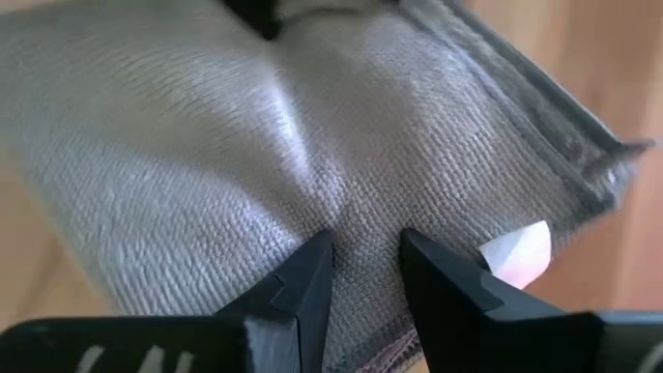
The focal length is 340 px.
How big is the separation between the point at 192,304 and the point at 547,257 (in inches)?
4.21

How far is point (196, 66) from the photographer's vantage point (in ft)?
0.376

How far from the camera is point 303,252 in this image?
0.287 feet

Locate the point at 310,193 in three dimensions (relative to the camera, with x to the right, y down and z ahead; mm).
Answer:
(-8, 2, 106)

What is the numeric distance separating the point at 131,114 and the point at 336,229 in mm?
78

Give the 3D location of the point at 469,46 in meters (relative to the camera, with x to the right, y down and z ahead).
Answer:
(0.047, -0.049, 0.116)

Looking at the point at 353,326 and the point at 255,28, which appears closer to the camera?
the point at 353,326

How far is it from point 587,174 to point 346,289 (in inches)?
3.29

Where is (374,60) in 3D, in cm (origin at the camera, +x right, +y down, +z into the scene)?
(1.3, -4.4, 11.6)

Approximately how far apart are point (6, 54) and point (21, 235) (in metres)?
0.062

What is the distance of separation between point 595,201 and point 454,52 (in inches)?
2.59

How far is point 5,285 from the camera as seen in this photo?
4.10 inches

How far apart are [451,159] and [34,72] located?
0.465ft

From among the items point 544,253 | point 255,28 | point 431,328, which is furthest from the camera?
point 255,28

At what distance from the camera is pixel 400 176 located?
107 mm

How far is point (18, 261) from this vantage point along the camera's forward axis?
10.5 centimetres

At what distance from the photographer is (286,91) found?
0.117 m

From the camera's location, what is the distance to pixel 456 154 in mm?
107

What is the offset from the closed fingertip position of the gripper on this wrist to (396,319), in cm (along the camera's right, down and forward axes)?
(0.7, 2.1, -1.0)

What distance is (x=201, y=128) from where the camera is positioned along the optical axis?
11.0 centimetres

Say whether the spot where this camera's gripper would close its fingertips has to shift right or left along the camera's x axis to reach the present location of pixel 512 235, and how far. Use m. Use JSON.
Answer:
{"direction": "right", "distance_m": 0.043}

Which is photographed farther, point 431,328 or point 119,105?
point 119,105

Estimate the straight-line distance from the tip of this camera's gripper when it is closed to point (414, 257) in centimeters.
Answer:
2.2

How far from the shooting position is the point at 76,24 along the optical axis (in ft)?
0.383

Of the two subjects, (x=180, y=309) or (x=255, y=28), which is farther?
(x=255, y=28)

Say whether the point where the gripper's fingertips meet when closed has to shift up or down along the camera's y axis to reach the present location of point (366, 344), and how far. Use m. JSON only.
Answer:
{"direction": "down", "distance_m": 0.027}

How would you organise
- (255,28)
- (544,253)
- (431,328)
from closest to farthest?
(431,328) < (544,253) < (255,28)
